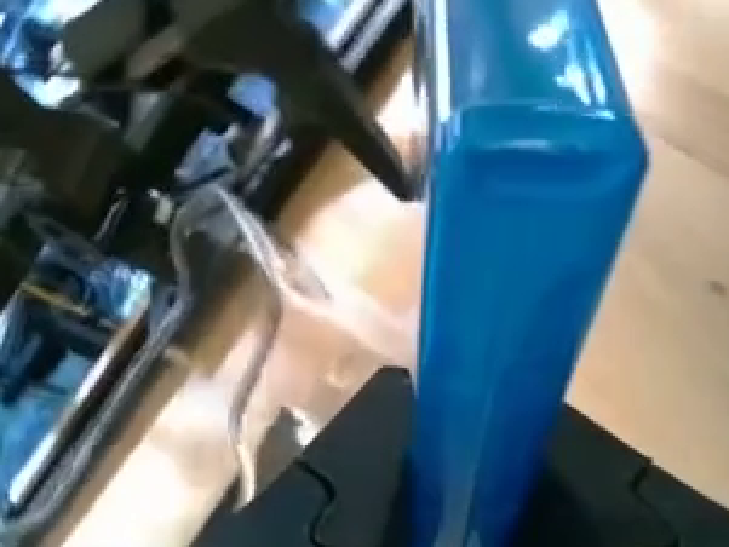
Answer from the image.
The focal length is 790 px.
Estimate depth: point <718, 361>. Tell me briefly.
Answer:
It's roughly 23.4 centimeters from the lens.
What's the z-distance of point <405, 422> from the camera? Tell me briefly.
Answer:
About 8.5 centimeters from the camera.
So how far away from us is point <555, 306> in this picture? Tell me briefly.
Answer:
6.1 centimeters, roughly.
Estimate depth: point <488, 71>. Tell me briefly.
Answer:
About 5.7 centimeters from the camera.
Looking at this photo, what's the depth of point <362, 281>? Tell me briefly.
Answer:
Estimated at 43.9 centimeters.
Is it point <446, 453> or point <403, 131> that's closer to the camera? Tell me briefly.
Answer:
Point <446, 453> sits closer.
